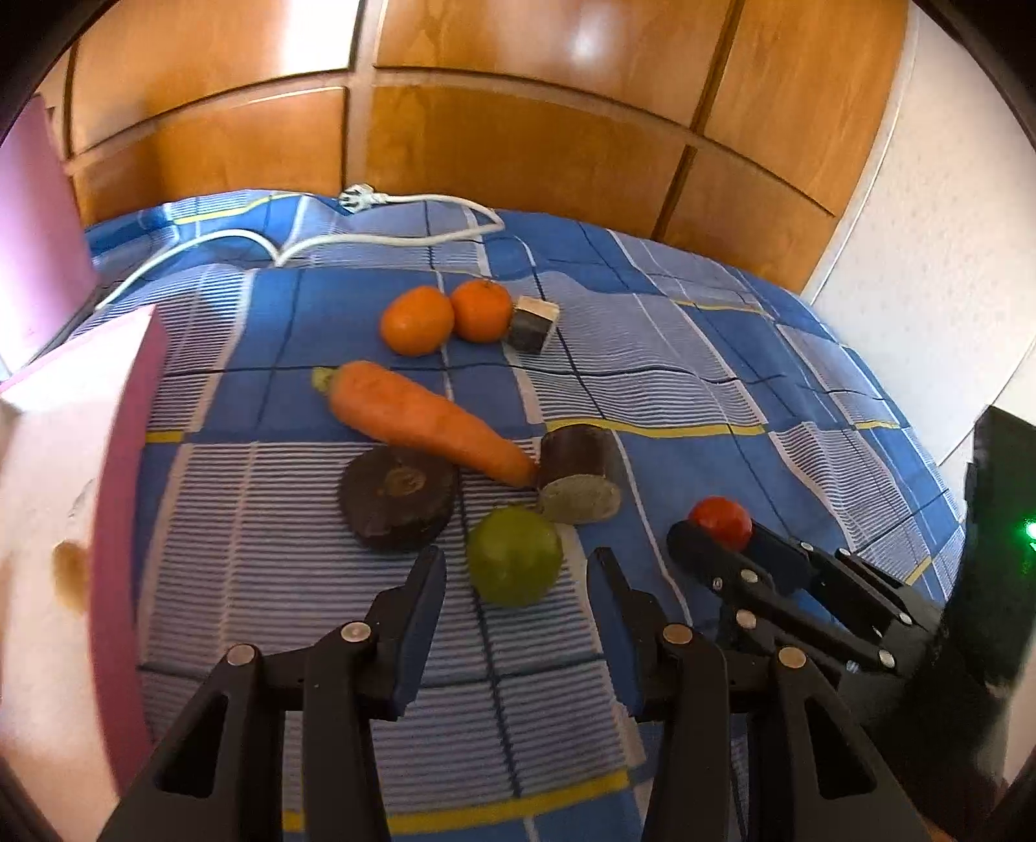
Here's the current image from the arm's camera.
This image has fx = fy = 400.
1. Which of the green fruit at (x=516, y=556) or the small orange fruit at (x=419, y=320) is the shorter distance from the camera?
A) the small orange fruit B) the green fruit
B
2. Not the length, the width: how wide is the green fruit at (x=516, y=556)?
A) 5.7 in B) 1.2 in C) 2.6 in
B
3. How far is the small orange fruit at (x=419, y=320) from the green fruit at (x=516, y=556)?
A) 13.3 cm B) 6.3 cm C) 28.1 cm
A
